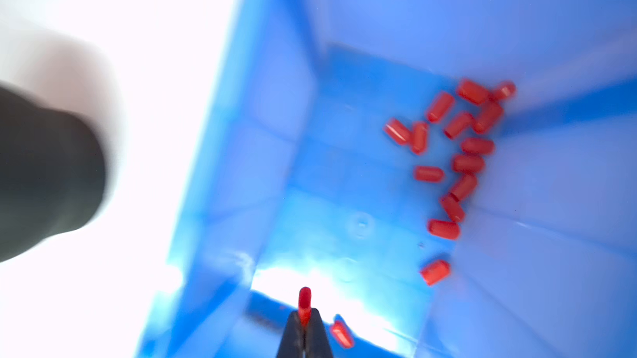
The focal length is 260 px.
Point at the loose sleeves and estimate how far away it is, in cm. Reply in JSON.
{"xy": [468, 163], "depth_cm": 17.2}
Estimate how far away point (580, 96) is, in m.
0.116
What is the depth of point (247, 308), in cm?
20.1
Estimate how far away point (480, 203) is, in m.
0.163
